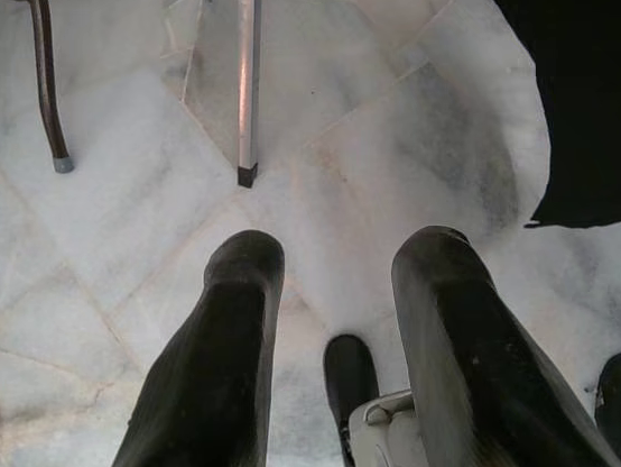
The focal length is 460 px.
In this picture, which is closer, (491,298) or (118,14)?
(491,298)

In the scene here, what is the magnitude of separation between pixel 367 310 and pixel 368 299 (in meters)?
0.015

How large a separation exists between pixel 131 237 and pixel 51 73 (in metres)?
0.239

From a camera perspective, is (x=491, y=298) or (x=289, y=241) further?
(x=289, y=241)

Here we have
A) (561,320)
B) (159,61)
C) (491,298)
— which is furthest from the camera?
(159,61)

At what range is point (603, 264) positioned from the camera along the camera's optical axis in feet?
2.020

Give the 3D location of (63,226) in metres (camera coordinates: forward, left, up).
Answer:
(0.658, 0.361, 0.010)

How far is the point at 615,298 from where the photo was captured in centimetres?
60.9

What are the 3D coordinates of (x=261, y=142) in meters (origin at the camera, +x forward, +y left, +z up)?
(0.656, 0.071, 0.131)

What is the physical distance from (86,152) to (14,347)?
0.298 metres

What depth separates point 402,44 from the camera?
66.7 centimetres

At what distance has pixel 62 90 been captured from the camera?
0.689m

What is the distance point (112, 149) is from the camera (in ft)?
2.195

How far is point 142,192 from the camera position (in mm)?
657

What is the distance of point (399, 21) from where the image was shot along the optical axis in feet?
2.204

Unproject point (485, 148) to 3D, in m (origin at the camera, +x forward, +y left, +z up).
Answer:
(0.644, -0.245, 0.118)

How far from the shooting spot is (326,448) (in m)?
0.598

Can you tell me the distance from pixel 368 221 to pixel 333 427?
27.9 centimetres

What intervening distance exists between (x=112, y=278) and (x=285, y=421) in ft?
1.022

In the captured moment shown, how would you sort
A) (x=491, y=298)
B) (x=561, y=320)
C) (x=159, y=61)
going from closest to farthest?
(x=491, y=298), (x=561, y=320), (x=159, y=61)

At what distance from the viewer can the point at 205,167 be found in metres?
0.656

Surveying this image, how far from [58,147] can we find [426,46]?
1.788ft

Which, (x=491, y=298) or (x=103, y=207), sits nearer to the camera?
(x=491, y=298)
